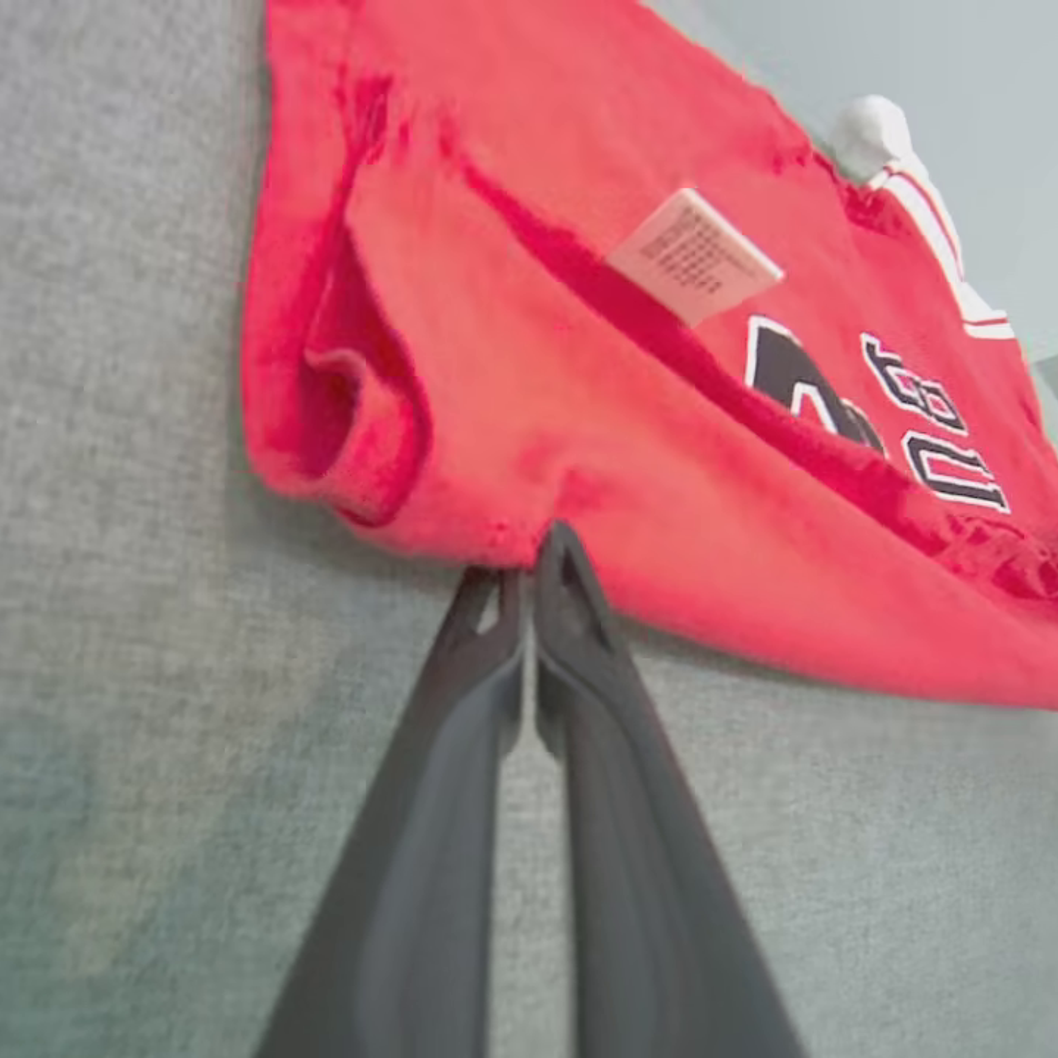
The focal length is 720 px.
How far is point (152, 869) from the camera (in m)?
0.10
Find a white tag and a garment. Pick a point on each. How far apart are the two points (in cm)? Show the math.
White tag: pixel (686, 254), depth ≈ 16.6 cm
Garment: pixel (542, 90), depth ≈ 18.3 cm
Gap in the image plane ≈ 5.9 cm
Depth gap = 18.3 − 16.6 = 1.7 cm
Straight-line distance = √(gap in the image plane² + depth gap²) = √(5.9² + 1.7²) = 6.1 cm
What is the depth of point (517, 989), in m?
0.13
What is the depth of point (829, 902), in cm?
18.8
